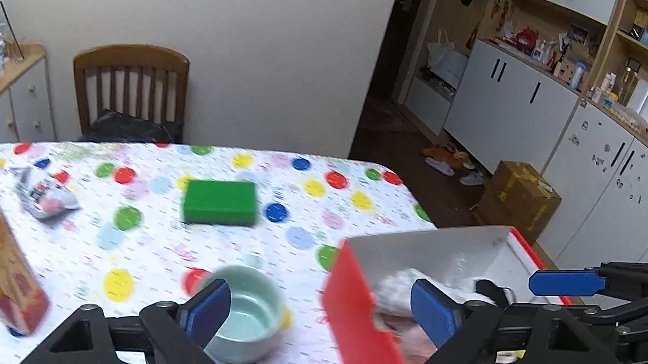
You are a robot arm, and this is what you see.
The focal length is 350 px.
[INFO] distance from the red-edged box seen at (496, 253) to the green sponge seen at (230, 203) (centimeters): 38.5
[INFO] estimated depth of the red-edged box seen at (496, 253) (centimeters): 46.0
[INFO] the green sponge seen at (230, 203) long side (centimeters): 10.1
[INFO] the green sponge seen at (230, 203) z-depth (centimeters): 45.9
